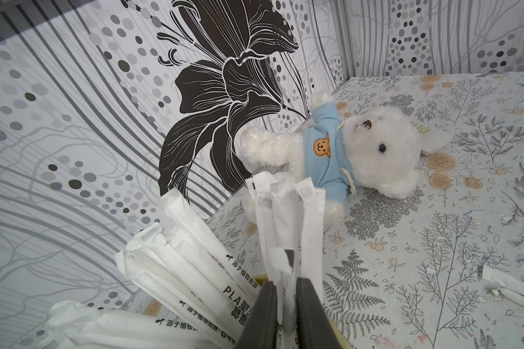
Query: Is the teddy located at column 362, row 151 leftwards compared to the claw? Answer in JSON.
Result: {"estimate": false}
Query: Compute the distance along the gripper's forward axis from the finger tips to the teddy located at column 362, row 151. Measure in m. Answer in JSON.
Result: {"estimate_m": 0.209}
